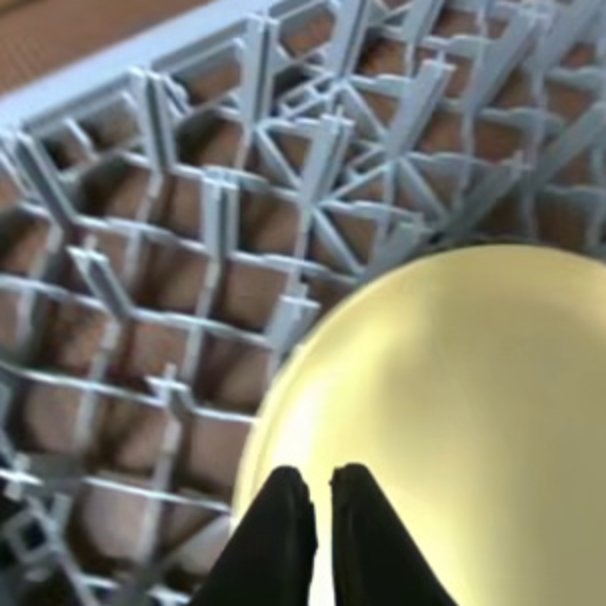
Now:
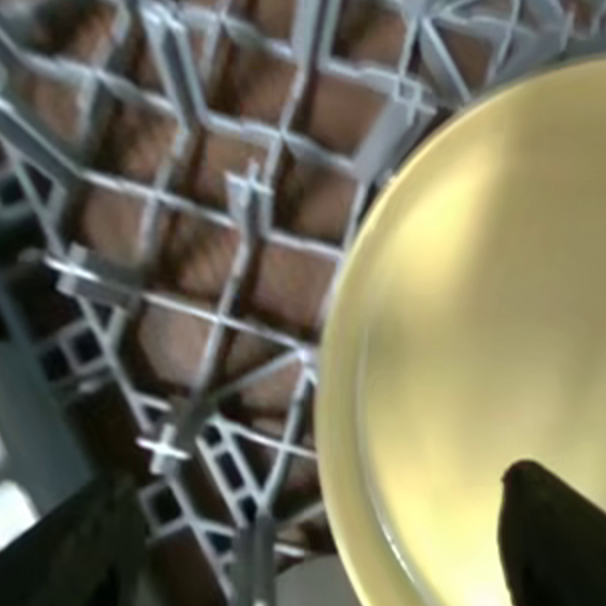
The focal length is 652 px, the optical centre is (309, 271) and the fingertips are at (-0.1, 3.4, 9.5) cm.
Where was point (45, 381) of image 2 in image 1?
out of view
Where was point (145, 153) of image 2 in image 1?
[80, 345]
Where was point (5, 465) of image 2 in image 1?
out of view
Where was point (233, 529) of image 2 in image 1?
out of view
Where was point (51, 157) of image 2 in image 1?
out of view
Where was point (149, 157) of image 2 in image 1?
[83, 349]
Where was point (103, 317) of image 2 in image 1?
[47, 505]
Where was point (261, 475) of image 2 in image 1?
out of view
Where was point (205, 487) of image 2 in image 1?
out of view
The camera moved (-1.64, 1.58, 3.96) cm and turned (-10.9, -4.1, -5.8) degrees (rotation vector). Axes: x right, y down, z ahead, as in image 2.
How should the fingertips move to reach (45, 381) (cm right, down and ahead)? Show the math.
In image 1: out of view, so can't triangulate
Estimated depth ≈ 24.0 cm
Right of the camera = (x - centre x) * depth / focal length = (45 - 309) * 24.0 / 652 = -9.7 cm
Down from the camera = (y - centre y) * depth / focal length = (381 - 271) * 24.0 / 652 = 4.0 cm
From the fingertips = (right, down, depth) - fingertips = (-9.7, 4.0, 24.0) - (-0.1, 3.4, 9.5) = (-9.6, 0.6, 14.5) cm
Between the fingers? no
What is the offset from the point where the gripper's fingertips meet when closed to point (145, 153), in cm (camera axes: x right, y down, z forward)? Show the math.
In image 1: (80, 345)
Lens distortion: small
Without the rotation = (80, 345) rotated by (10.9, 4.1, 5.8) degrees = (131, 200)
Disparity in y = 200 - 153 = 47 px
Pixels from centre = 200 - 271 = -71 px
Depth = (focal length * move down - pixels from centre * move ahead) / disparity = (652 * 1.58 - (-71) * 3.96) / 47 = (1030.16 - (-281.16)) / 47 = 1311.32 / 47 = 27.9 cm
Right of the camera = (x - centre x) * depth / focal length = (145 - 309) * 27.9 / 652 = -7.0 cm
Down from the camera = (y - centre y) * depth / focal length = (153 - 271) * 27.9 / 652 = -5.0 cm
From the fingertips = (right, down, depth) - fingertips = (-7.0, -5.0, 27.9) - (-0.1, 3.4, 9.5) = (-6.9, -8.4, 18.4) cm
Between the fingers? no
